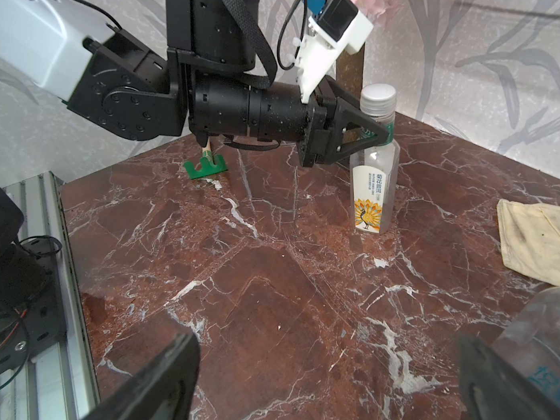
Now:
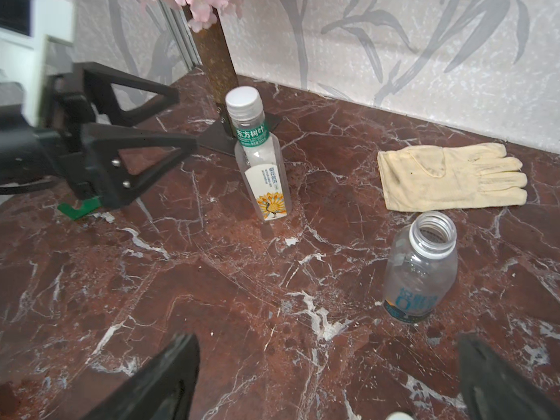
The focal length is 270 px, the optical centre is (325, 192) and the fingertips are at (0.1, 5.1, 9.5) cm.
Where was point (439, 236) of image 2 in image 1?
out of view
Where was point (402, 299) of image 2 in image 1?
[534, 383]
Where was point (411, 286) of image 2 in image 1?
[557, 370]
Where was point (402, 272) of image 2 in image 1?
[547, 345]
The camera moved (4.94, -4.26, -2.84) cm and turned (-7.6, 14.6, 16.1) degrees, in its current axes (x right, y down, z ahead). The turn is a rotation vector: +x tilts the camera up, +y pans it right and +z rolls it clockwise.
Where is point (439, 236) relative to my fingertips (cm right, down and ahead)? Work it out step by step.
Match in image 1: out of view, so can't triangulate
Estimated depth ≈ 25.6 cm
Right of the camera ≈ 10.8 cm
Down from the camera ≈ 3.9 cm
From the fingertips = (right, down, depth) − fingertips = (10.8, 3.9, 25.6) − (0.1, 5.1, 9.5) = (10.7, -1.2, 16.1) cm
Would the fingertips close on that exact spot? no
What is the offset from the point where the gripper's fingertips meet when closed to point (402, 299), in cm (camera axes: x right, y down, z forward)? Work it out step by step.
Match in image 1: (534, 383)
Lens distortion: small
Corrected for the turn = (534, 383) rotated by (7.6, -14.6, -16.1) degrees = (462, 269)
Shift in x = 462 − 402 = 60 px
Pixels from centre = 462 − 325 = 137 px
Depth = (focal length × move right − pixels from centre × move ahead) / shift = (270 × 4.94 − 137 × (-2.84)) / 60 = (1333.8 − (-389.08)) / 60 = 1722.88 / 60 = 28.7 cm
Right of the camera ≈ 8.2 cm
Down from the camera ≈ 10.6 cm
From the fingertips = (right, down, depth) − fingertips = (8.2, 10.6, 28.7) − (0.1, 5.1, 9.5) = (8.1, 5.5, 19.2) cm
Would the fingertips close on that exact spot? no
